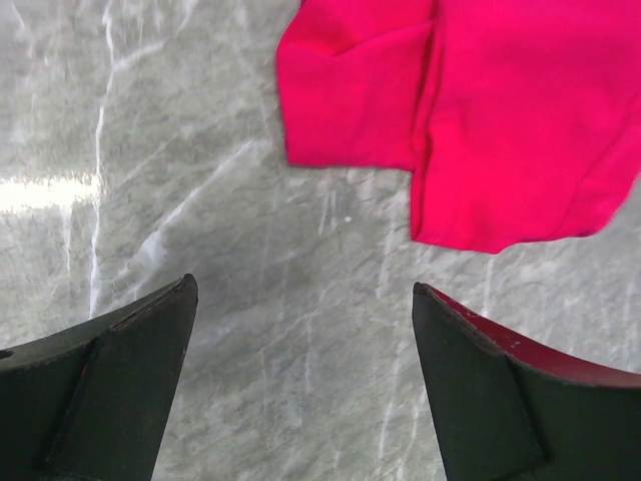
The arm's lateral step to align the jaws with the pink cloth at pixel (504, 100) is 12.9 cm right.
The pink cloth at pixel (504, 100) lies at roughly 26.2 cm from the camera.
